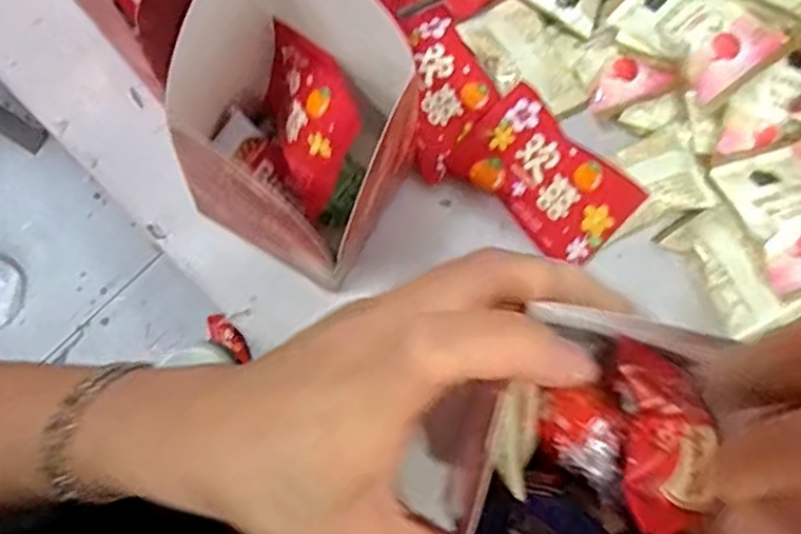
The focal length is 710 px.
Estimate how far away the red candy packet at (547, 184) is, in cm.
33.0
